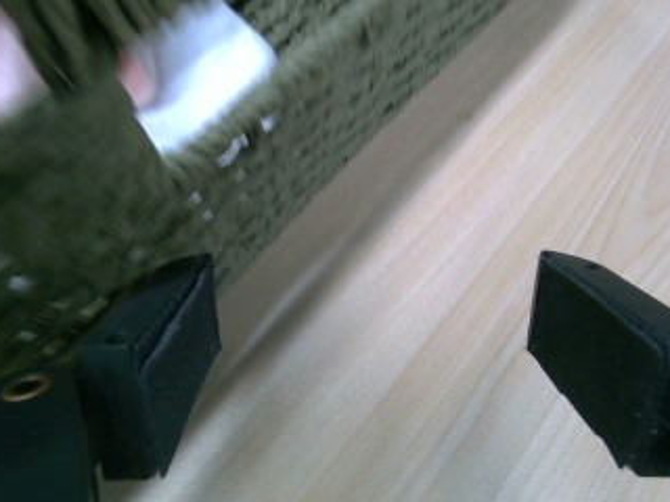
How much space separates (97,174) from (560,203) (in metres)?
0.166

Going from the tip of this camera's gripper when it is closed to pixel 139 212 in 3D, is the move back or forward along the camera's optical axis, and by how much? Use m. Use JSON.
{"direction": "back", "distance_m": 0.033}

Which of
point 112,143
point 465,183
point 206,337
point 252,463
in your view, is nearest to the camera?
point 112,143

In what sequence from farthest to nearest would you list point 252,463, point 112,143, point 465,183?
point 465,183 → point 252,463 → point 112,143

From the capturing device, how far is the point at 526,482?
143 millimetres

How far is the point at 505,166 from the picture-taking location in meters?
0.180

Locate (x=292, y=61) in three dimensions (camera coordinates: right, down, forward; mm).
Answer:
(-9, -40, 95)

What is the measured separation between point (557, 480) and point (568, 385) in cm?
7.8

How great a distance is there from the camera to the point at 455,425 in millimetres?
146

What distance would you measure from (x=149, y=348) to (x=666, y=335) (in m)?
0.076

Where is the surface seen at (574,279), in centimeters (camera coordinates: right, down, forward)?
(4.5, 0.5, 8.5)

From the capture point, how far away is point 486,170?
0.586 feet

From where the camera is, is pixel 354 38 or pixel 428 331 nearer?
pixel 354 38

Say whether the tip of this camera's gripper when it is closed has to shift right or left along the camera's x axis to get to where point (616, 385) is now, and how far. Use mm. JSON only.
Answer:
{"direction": "right", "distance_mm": 38}

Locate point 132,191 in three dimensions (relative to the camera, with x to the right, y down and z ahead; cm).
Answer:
(-3.4, -1.0, 7.5)

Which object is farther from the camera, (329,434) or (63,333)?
(329,434)

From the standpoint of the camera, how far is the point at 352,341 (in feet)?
0.495

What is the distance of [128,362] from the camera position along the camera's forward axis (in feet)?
0.205

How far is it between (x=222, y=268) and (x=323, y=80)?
0.060m

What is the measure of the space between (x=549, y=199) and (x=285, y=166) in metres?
0.112

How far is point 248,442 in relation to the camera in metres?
0.137

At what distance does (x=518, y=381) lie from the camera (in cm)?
15.3

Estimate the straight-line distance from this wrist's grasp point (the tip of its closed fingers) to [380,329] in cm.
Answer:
4.5

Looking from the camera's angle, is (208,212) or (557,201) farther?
(557,201)

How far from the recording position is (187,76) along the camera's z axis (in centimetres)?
15.2

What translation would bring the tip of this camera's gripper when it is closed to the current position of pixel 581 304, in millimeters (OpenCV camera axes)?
(36, 2, -31)

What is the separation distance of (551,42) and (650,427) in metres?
0.190
